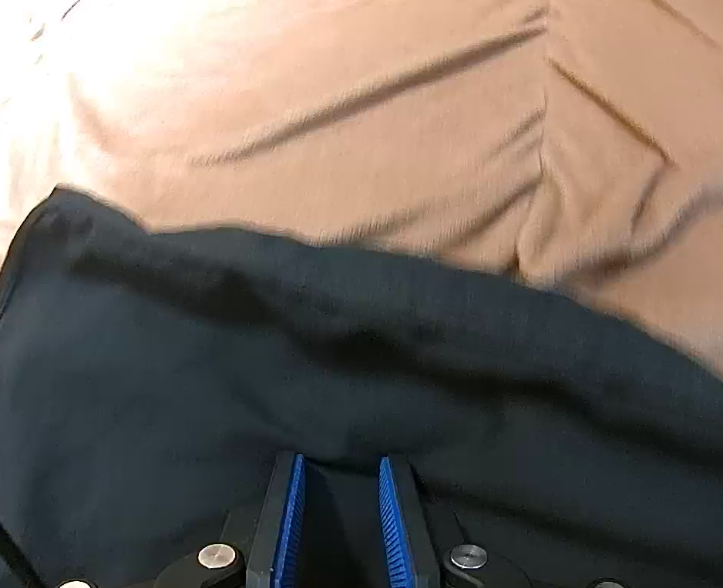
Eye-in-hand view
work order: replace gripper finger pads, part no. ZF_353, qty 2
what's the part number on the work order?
ZF_353
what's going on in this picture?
a gripper is pointed at a piece of dark fabric lying on top of a soft, wrinkled tan cloth.
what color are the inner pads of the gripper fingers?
blue
Roughly how much farther back than point (676, 474) is point (371, 124) (centimetres)? Answer in JSON.
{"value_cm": 7.9}
Depth to point (557, 569), please. Measure in centimetres. Answer in JSON.
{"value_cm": 9.9}
Camera distance of point (697, 105) (centimetres)? Answer in JSON.
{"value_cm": 16.1}
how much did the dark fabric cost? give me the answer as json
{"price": null, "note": "can't tell the price from the photo"}
depth from camera for the orange-brown blanket located at (422, 58)
Measure in centimetres. Answer in JSON.
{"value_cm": 19.8}
